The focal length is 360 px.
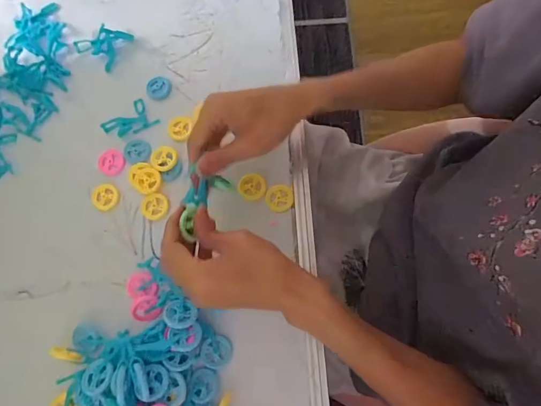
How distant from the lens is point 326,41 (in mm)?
1052

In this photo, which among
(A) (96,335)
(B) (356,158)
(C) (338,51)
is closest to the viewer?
(A) (96,335)

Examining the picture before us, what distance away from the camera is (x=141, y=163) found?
411 millimetres

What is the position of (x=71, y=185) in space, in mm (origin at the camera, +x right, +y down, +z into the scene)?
(-227, -21, 417)

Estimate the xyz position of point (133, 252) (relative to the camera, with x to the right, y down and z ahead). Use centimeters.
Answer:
(-14.5, 5.2, 38.6)

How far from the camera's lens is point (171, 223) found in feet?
1.004

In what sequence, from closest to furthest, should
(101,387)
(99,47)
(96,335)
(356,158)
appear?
(101,387) → (96,335) → (99,47) → (356,158)

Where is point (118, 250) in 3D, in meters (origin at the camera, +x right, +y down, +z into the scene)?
(-0.163, 0.051, 0.390)

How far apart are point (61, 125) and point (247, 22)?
0.263 meters

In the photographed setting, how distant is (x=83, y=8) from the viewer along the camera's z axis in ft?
1.594

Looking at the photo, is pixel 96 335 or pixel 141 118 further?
pixel 141 118

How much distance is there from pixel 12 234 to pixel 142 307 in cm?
18.0

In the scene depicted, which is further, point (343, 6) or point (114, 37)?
point (343, 6)

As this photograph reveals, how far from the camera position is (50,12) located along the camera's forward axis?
0.485 meters

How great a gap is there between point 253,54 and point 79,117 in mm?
226

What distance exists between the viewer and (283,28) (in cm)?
45.9

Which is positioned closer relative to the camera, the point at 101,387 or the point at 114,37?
the point at 101,387

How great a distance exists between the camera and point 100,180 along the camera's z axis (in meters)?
0.415

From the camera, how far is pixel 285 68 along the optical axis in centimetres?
44.3

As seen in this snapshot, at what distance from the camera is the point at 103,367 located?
326 millimetres

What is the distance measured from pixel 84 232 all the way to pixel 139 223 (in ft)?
0.208

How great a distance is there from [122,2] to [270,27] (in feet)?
0.663

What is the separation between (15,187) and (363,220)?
440 millimetres
